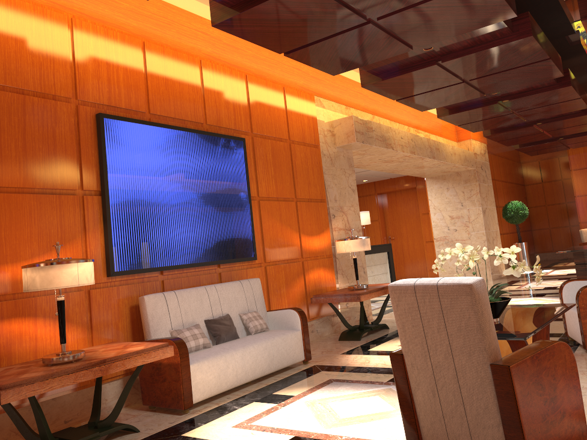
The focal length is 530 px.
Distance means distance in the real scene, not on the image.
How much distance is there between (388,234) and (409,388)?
13598 millimetres

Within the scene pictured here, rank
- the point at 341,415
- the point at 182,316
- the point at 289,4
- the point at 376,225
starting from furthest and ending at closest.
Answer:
1. the point at 376,225
2. the point at 182,316
3. the point at 289,4
4. the point at 341,415

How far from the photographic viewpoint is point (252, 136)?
258 inches

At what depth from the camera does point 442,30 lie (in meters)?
5.45

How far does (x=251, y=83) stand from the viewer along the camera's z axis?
261 inches

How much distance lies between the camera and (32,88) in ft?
13.9

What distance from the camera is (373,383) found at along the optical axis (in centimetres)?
460

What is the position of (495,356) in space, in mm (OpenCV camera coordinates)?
(930, 628, 2493)

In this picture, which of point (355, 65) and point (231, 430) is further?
point (355, 65)

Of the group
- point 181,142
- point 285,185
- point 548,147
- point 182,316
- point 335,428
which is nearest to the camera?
point 335,428

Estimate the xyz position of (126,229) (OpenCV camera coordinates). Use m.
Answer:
(-1.50, 0.08, 4.78)

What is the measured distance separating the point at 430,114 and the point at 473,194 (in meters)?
2.48

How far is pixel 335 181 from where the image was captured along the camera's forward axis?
26.7 ft

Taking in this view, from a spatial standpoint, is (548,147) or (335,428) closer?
(335,428)

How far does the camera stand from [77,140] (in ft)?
15.0

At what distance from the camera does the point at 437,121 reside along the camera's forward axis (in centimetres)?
1231

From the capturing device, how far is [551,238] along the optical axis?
18516 mm

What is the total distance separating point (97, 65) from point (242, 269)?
266cm

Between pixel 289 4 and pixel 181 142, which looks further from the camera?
pixel 181 142

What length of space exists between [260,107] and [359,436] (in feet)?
14.6

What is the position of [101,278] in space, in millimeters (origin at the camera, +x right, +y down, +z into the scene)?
(-1647, 496, 4579)

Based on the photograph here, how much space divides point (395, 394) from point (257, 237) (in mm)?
2740

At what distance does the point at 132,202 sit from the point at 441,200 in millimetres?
10224
